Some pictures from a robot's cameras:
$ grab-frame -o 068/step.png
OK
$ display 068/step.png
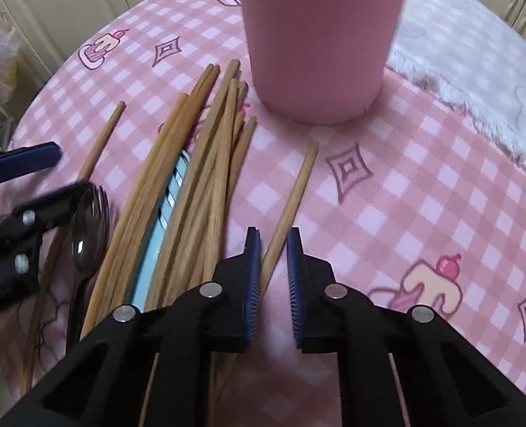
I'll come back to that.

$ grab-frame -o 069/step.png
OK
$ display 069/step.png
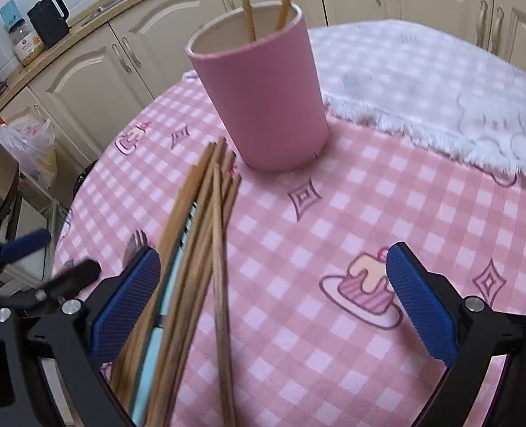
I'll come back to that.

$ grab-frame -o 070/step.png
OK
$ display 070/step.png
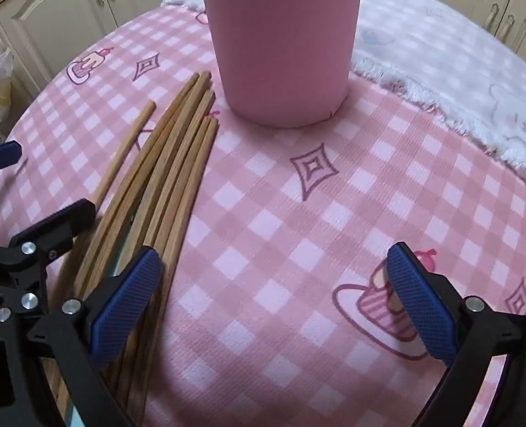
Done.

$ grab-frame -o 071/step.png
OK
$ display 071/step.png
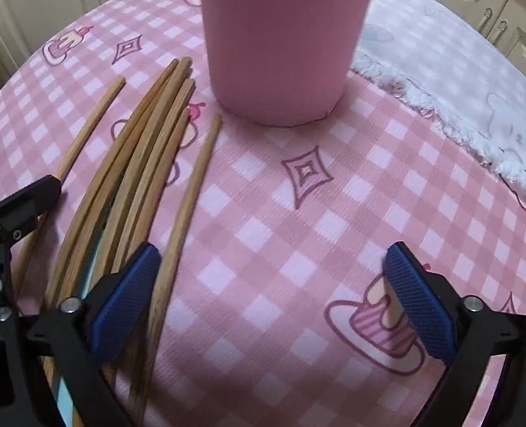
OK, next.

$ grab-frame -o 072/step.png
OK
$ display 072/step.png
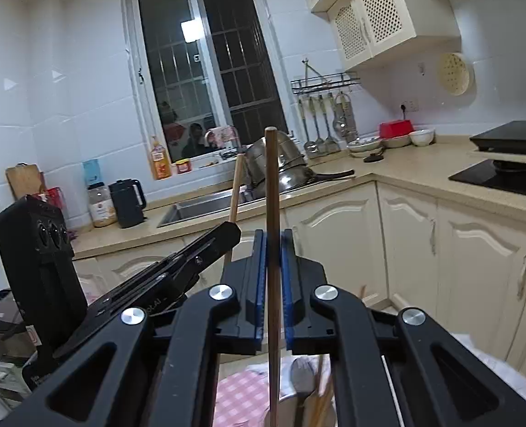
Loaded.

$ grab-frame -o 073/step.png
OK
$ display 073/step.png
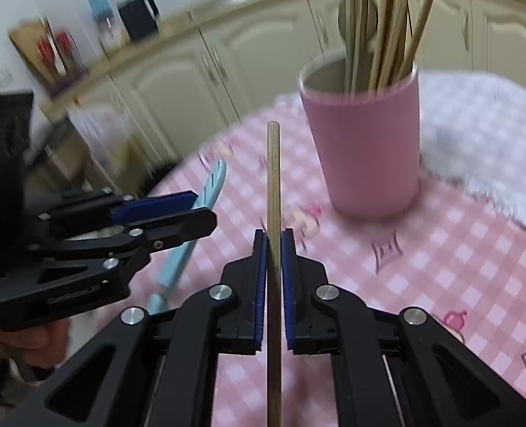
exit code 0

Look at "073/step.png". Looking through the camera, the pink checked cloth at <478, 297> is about 6 inches away.
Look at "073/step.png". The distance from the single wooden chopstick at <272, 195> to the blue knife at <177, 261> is 3 inches.
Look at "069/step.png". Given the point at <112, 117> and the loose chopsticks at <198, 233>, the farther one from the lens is the point at <112, 117>.
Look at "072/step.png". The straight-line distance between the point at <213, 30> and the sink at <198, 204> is 43 inches.
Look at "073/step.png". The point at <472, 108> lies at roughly 9 inches from the camera.
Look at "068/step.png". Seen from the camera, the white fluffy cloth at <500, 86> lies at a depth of 6 inches.
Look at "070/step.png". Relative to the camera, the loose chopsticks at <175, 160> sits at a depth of 6 inches.
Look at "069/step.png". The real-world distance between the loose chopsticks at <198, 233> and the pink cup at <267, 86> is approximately 5 inches.
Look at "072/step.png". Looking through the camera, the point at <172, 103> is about 63 inches away.
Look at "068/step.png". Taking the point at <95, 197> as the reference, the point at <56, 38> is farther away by 22 inches.
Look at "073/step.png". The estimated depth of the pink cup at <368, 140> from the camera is 6 inches.
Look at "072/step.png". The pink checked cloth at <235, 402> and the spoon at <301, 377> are 8 inches apart.
